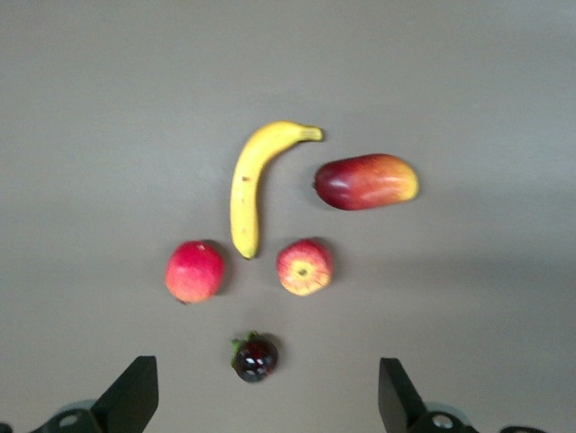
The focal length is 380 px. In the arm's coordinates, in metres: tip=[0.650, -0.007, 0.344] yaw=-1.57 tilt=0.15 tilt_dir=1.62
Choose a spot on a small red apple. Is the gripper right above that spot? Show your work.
Small red apple: pixel (304, 265)
Spot straight below the gripper: (320, 263)
Offset right in the image ≈ -0.019 m
Offset up in the image ≈ -0.002 m
Image right, in the arm's axes = (cos(yaw), sin(yaw)) = (cos(-1.57), sin(-1.57)) = (0.001, -1.000)
Image up, in the arm's axes = (-sin(yaw), cos(yaw)) = (1.000, 0.001)
Move = offset right · image right + offset up · image up = -0.019 · (0.001, -1.000) + (-0.002) · (1.000, 0.001) = (-0.002, 0.019) m
Goal = tip + move = (0.650, -0.007) + (-0.002, 0.019) = (0.648, 0.012) m
Distance to move = √((-0.002)² + 0.019²) = 0.019 m
Lined up (within 0.02 m)? 0.019 < 0.02, so yes
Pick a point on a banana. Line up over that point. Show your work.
Banana: pixel (274, 137)
Spot straight below the gripper: (320, 263)
Offset right in the image ≈ -0.057 m
Offset up in the image ≈ 0.153 m
Image right, in the arm's axes = (cos(yaw), sin(yaw)) = (cos(-1.57), sin(-1.57)) = (0.001, -1.000)
Image up, in the arm's axes = (-sin(yaw), cos(yaw)) = (1.000, 0.001)
Move = offset right · image right + offset up · image up = -0.057 · (0.001, -1.000) + 0.153 · (1.000, 0.001) = (0.153, 0.057) m
Goal = tip + move = (0.650, -0.007) + (0.153, 0.057) = (0.803, 0.050) m
Distance to move = √(0.153² + 0.057²) = 0.163 m
Already lined up (within 0.02 m)? 0.163 ≥ 0.02, so no
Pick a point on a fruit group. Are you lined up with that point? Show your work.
Fruit group: pixel (369, 181)
Spot straight below the gripper: (320, 263)
Offset right in the image ≈ 0.058 m
Offset up in the image ≈ 0.095 m
Image right, in the arm's axes = (cos(yaw), sin(yaw)) = (cos(-1.57), sin(-1.57)) = (0.001, -1.000)
Image up, in the arm's axes = (-sin(yaw), cos(yaw)) = (1.000, 0.001)
Move = offset right · image right + offset up · image up = 0.058 · (0.001, -1.000) + 0.095 · (1.000, 0.001) = (0.095, -0.058) m
Goal = tip + move = (0.650, -0.007) + (0.095, -0.058) = (0.745, -0.065) m
Distance to move = √(0.095² + (-0.058)²) = 0.111 m
Lined up (within 0.02 m)? 0.111 ≥ 0.02, so no
